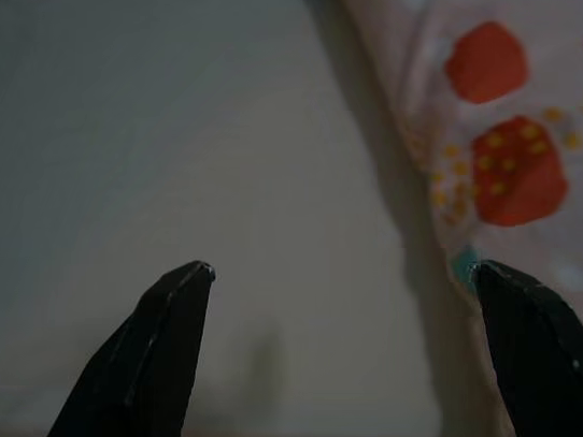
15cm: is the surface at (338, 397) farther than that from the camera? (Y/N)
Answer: Y.
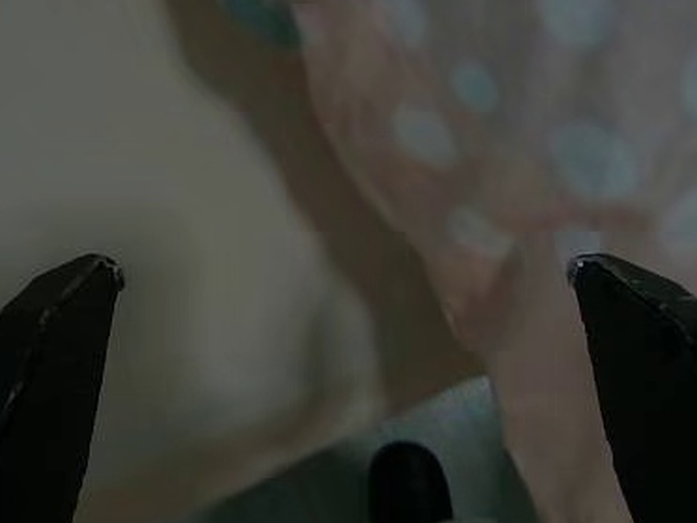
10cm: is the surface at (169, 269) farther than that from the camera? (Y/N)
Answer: Y.
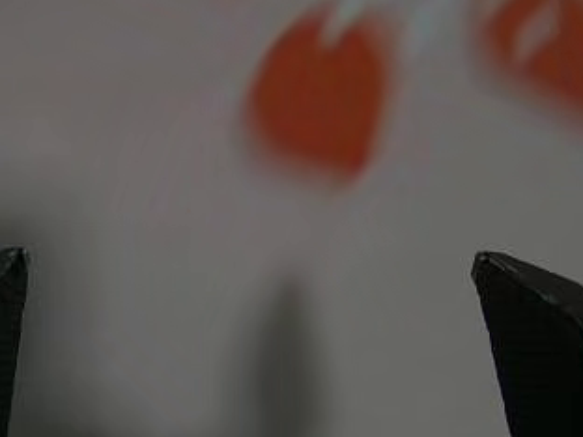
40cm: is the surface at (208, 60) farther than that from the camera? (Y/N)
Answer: N.
